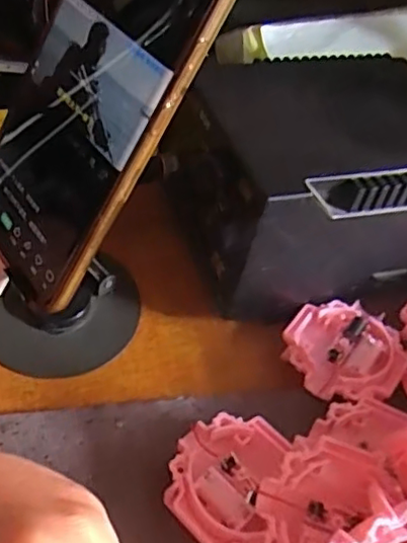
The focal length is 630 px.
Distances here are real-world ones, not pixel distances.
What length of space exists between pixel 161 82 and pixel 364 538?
15.7cm

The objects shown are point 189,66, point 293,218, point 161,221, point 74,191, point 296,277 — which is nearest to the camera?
point 189,66

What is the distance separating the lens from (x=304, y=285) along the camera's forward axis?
0.32 metres

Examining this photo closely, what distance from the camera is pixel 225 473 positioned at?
260 millimetres

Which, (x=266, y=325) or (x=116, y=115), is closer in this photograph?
(x=116, y=115)

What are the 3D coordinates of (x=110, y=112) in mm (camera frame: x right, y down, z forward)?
(-33, -57, 218)

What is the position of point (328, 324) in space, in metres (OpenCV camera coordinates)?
(0.060, 0.024, 0.323)

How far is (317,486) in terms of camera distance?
250 millimetres

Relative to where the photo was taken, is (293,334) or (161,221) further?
(161,221)

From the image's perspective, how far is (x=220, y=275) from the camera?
0.32m

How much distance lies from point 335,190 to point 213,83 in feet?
0.28

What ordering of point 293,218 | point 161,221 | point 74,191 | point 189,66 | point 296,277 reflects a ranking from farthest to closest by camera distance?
1. point 161,221
2. point 296,277
3. point 293,218
4. point 74,191
5. point 189,66

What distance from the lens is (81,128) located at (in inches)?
9.00

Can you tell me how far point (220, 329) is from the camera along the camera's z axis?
326 mm

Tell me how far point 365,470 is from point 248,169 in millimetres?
124

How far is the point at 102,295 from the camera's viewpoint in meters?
0.33

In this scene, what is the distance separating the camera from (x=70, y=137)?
0.757ft

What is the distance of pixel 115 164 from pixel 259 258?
93 mm

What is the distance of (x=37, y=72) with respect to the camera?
0.798 ft

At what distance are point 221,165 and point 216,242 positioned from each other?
0.04m

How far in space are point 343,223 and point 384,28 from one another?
0.18 m

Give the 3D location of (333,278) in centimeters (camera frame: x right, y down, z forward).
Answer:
(6.3, 0.2, 32.0)

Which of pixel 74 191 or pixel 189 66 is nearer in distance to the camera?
pixel 189 66
